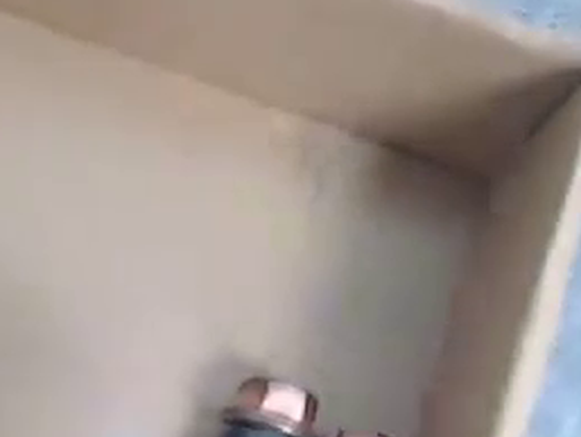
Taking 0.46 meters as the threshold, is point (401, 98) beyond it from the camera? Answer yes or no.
no
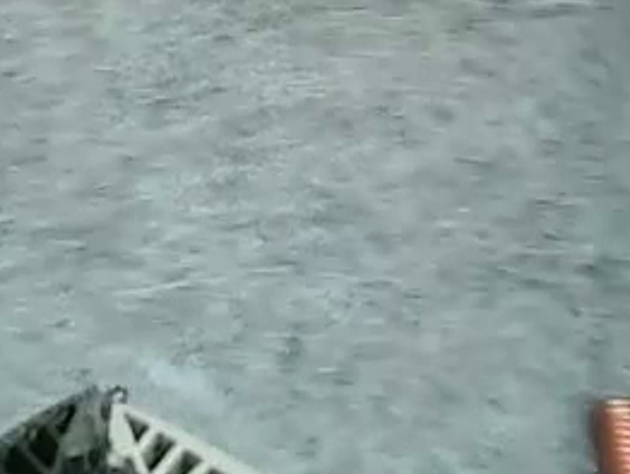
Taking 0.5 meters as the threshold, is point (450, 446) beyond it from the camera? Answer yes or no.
no
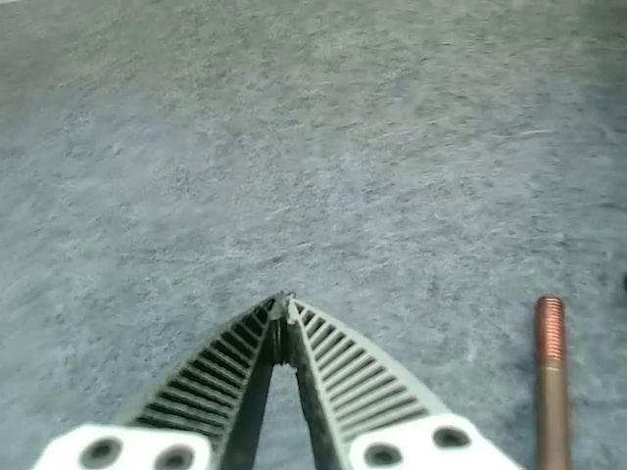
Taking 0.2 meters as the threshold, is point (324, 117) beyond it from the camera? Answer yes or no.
yes
